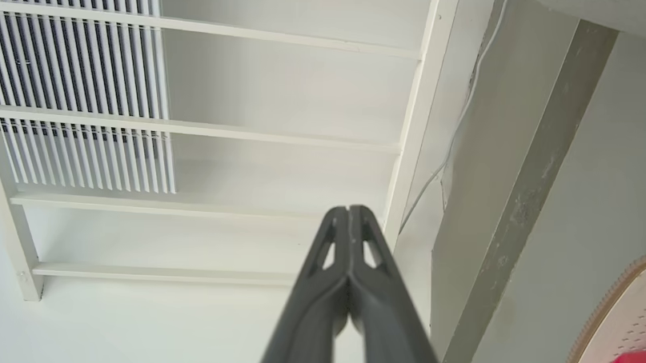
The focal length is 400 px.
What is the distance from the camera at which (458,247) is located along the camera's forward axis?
0.919 metres

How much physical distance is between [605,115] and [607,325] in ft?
1.138

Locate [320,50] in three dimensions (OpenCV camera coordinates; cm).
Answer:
(-0.3, -31.4, 94.7)

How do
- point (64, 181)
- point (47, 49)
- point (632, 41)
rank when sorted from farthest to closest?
point (64, 181) > point (47, 49) > point (632, 41)

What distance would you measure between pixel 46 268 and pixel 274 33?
786 mm

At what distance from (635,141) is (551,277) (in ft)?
0.922

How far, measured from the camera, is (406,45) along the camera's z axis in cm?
95.2

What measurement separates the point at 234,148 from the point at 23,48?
48.5 centimetres

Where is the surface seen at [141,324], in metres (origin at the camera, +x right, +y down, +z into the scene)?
(-0.440, 0.349, 0.960)

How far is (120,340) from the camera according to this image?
0.946 metres

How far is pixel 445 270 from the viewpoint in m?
0.984

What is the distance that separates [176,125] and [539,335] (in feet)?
2.635

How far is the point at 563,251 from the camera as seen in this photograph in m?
0.666

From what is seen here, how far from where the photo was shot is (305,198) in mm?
1083

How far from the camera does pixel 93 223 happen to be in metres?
0.999

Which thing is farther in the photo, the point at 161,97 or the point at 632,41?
the point at 161,97

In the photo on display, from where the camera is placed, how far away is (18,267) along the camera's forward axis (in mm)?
908

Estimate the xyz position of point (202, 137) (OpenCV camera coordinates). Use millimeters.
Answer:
(-312, -116, 1043)

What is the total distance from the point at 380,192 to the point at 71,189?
0.774 metres

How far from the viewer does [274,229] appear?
3.456 ft

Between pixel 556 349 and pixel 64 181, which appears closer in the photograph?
pixel 556 349

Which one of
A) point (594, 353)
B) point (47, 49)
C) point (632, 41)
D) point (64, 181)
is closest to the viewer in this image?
point (594, 353)

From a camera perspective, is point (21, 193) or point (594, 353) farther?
point (21, 193)
